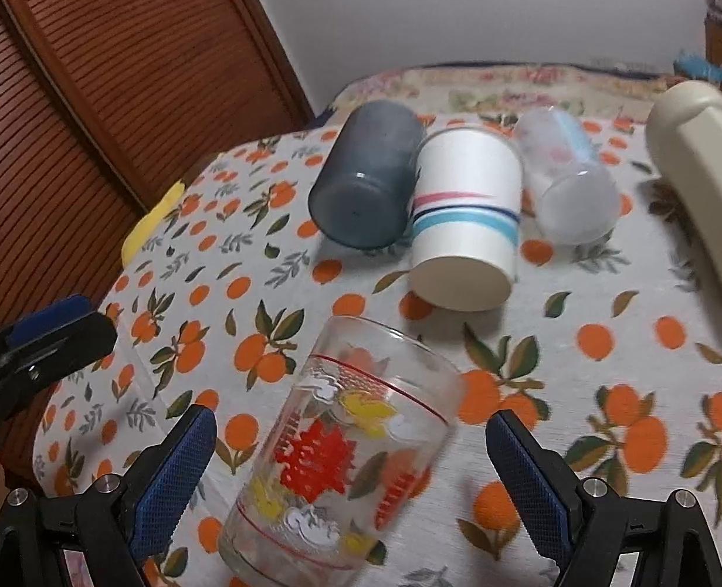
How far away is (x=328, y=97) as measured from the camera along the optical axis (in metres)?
2.135

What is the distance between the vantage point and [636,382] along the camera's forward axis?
13.4cm

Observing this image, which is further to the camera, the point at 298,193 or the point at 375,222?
the point at 298,193

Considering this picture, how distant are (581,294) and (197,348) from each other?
0.820 ft

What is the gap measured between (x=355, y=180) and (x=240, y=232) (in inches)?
5.86

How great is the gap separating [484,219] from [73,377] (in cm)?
38.0

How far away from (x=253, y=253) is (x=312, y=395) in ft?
0.626

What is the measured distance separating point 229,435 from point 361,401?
115 mm

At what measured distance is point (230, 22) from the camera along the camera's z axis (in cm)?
87.4

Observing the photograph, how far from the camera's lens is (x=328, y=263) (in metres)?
0.248

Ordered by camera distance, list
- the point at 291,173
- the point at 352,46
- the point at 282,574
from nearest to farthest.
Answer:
the point at 282,574
the point at 291,173
the point at 352,46

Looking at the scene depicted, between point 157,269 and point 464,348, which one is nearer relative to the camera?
point 464,348

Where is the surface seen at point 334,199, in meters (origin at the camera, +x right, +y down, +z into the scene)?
(-0.016, -0.057, 0.213)

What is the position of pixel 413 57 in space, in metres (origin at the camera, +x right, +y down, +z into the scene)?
(0.315, -1.385, 1.767)

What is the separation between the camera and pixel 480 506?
0.128m

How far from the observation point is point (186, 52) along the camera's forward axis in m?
0.756

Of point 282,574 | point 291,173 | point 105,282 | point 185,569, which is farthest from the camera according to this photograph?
point 105,282

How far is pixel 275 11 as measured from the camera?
165.0 cm

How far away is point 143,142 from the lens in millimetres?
701

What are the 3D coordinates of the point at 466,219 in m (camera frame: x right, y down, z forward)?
(0.048, -0.034, 0.158)

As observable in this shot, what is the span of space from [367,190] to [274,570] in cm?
19.2

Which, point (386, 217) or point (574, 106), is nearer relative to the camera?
point (386, 217)

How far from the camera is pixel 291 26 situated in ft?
5.689
